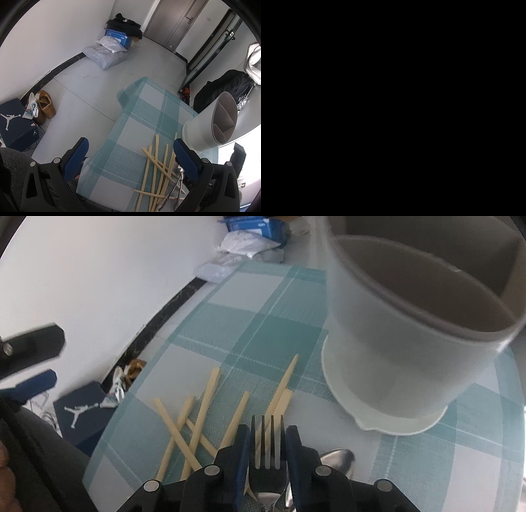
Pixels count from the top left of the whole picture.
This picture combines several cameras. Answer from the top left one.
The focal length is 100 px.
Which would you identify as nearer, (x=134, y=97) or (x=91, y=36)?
(x=134, y=97)

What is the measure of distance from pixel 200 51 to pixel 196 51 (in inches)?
10.11

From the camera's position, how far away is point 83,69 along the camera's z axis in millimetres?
797

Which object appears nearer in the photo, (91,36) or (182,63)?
(91,36)

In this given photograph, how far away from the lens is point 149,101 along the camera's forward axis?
0.919 ft

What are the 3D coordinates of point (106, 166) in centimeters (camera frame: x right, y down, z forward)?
(-4.3, 10.1, 16.3)

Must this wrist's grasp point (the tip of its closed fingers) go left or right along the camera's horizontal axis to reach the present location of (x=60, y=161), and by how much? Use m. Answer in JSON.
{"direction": "left", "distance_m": 0.055}

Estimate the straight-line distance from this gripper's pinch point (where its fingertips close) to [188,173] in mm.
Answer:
86

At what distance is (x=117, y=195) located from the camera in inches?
5.51

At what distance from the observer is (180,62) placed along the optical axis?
1733 mm

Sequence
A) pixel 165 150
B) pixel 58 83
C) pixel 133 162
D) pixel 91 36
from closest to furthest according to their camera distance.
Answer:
1. pixel 133 162
2. pixel 165 150
3. pixel 58 83
4. pixel 91 36

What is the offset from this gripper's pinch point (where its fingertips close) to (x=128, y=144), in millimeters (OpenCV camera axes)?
(-2, 34, 69)

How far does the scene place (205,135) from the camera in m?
0.18

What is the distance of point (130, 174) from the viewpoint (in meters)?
0.17

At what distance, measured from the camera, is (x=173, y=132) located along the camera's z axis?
25.7cm

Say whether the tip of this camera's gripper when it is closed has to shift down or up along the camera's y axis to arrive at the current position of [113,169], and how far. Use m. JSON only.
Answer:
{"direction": "down", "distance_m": 0.073}

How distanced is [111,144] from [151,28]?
251.1 centimetres

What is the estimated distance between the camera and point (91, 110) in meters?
0.65

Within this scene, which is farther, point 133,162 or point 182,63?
point 182,63

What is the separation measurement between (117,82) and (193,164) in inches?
33.59

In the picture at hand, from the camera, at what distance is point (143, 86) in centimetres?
30.1

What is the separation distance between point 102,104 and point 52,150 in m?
0.47

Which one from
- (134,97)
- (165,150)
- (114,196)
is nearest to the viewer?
(114,196)

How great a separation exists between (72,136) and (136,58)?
113.9cm

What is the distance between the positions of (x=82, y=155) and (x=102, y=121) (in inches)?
22.42

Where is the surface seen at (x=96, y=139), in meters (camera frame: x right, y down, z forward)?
(-0.204, 0.170, 0.571)

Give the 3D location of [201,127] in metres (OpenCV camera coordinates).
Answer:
(0.169, 0.038, 0.194)
